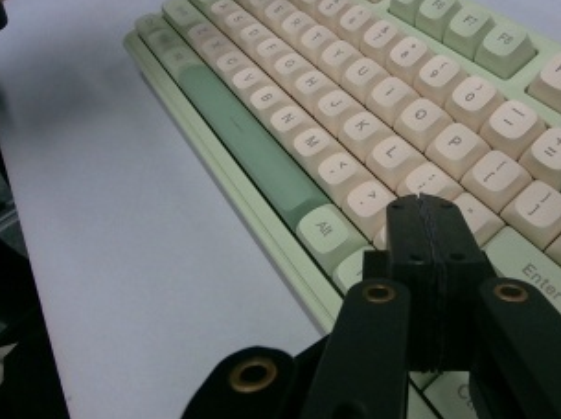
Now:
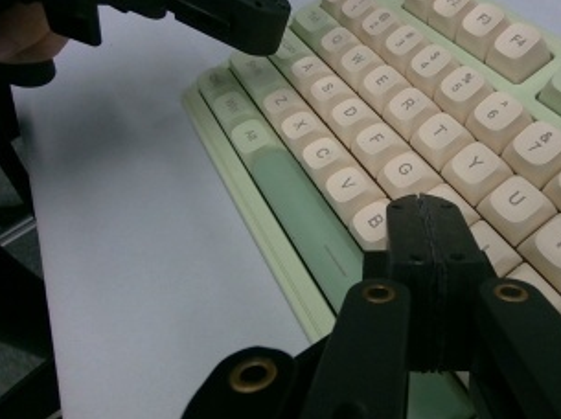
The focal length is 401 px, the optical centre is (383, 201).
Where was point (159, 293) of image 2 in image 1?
[109, 186]
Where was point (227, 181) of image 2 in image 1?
[160, 92]
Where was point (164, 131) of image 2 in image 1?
[112, 75]
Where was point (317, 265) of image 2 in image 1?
[224, 131]
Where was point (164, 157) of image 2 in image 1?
[112, 94]
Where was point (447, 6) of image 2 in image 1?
out of view
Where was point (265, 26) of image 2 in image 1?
out of view
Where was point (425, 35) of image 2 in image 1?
out of view
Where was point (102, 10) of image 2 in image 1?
out of view
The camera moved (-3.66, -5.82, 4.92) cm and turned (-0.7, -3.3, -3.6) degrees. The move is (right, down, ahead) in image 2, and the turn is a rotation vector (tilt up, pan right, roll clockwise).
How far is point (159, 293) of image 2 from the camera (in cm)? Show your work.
Match in image 1: (109, 186)
Lens distortion: small
Without the rotation = (109, 186) rotated by (0.7, 3.3, 3.6) degrees = (143, 166)
Disparity in y = 166 - 293 = -127 px
Pixels from centre = 166 - 201 = -35 px
Depth = (focal length × move down - pixels from centre × move ahead) / disparity = (401 × (-5.82) - (-35) × 4.92) / (-127) = (-2333.82 - (-172.2)) / (-127) = -2161.62 / (-127) = 17.0 cm
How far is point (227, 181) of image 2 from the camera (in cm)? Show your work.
Match in image 1: (160, 92)
Lens distortion: small
Without the rotation = (160, 92) rotated by (0.7, 3.3, 3.6) degrees = (196, 77)
Disparity in y = 77 - 181 = -104 px
Pixels from centre = 77 - 201 = -124 px
Depth = (focal length × move down - pixels from centre × move ahead) / disparity = (401 × (-5.82) - (-124) × 4.92) / (-104) = (-2333.82 - (-610.08)) / (-104) = -1723.74 / (-104) = 16.6 cm
